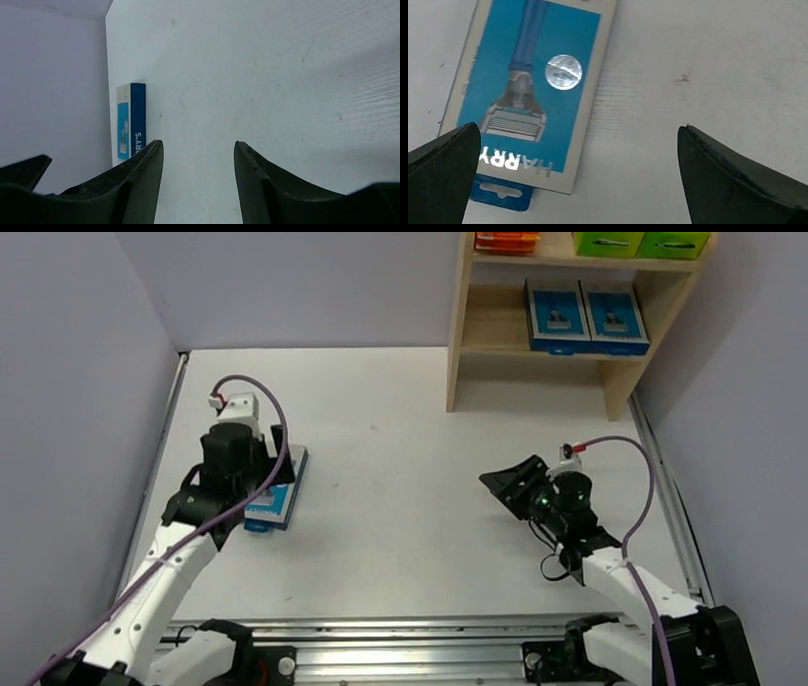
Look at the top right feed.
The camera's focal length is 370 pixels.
<question>Test item: indicate whether the light-blue razor card at (533, 70) is located left or right of the gripper.</question>
<answer>Left.</answer>
<question>camera to the light-blue razor card at (533, 70) distance pls
No need to be exact. Write numbers in words.</question>
<answer>Thirty centimetres.</answer>
